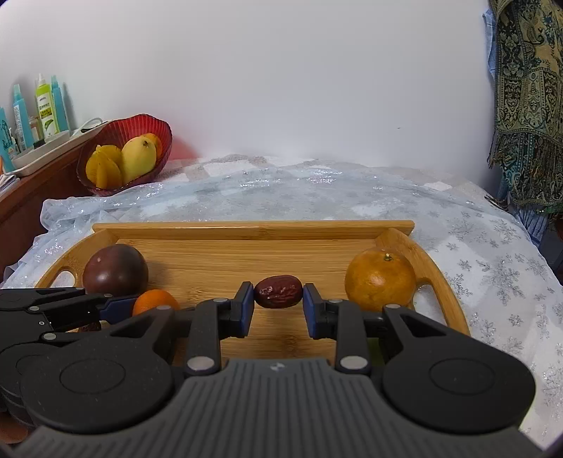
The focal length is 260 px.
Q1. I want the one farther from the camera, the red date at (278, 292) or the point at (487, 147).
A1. point at (487, 147)

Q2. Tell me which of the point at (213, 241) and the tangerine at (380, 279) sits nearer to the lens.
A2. tangerine at (380, 279)

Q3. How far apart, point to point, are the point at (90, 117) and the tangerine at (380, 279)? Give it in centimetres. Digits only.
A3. 81.3

